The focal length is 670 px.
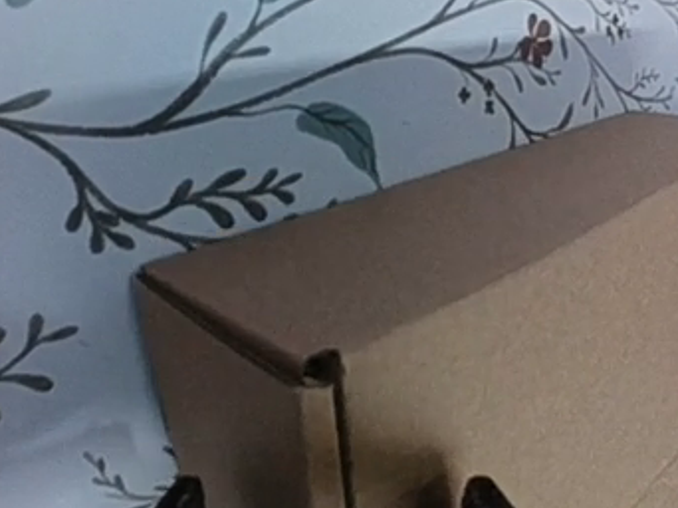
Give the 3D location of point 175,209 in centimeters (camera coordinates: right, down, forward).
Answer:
(-2.9, -0.8, 11.8)

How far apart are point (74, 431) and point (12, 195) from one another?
45mm

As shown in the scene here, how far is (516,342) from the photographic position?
0.335 ft

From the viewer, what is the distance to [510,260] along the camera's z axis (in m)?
0.103

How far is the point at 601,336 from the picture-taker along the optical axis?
0.122m

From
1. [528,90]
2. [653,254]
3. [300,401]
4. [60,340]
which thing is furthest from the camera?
[528,90]

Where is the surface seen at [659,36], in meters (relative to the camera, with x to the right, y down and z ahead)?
(0.120, -0.077, 0.222)

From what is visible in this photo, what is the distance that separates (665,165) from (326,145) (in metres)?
0.081

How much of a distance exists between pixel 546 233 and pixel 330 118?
0.162 ft

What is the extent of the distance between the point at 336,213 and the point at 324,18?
3.9 centimetres

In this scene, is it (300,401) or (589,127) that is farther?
(589,127)

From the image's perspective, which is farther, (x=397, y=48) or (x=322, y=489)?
(x=397, y=48)

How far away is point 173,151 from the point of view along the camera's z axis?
0.376 feet

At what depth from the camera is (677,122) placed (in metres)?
0.189

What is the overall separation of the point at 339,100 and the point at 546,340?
0.063 meters

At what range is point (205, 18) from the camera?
11.2 centimetres

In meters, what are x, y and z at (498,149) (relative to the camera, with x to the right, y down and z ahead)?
(0.042, -0.027, 0.172)

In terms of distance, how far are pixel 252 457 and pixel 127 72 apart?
6.4cm

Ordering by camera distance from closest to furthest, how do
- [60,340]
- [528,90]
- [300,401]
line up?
[300,401]
[60,340]
[528,90]

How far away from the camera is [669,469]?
0.173 meters

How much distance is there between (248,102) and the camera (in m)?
0.122

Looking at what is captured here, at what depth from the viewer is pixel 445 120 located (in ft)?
0.513
